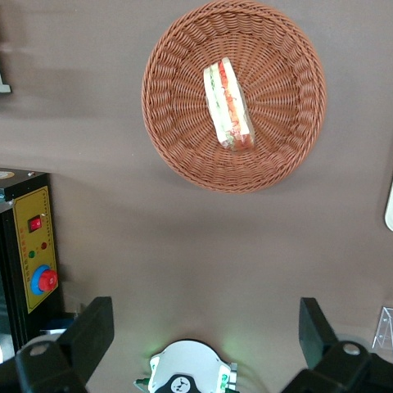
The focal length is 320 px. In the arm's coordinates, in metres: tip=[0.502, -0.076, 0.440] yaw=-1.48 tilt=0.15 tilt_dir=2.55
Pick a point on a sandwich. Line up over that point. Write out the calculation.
Sandwich: at (229, 106)
Spot straight below the gripper: (247, 162)
Error right in the image ≈ -0.023 m
Error up in the image ≈ 0.099 m
Image right, in the arm's axes = (cos(yaw), sin(yaw)) = (cos(-1.48), sin(-1.48)) = (0.091, -0.996)
Image up, in the arm's axes = (-sin(yaw), cos(yaw)) = (0.996, 0.091)
Move = error right × image right + error up × image up = -0.023 × (0.091, -0.996) + 0.099 × (0.996, 0.091) = (0.097, 0.032) m
Target = tip + move = (0.502, -0.076) + (0.097, 0.032) = (0.599, -0.044) m
Distance to move = √(0.097² + 0.032²) = 0.102 m
Already lined up (within 0.02 m)? 0.102 ≥ 0.02, so no
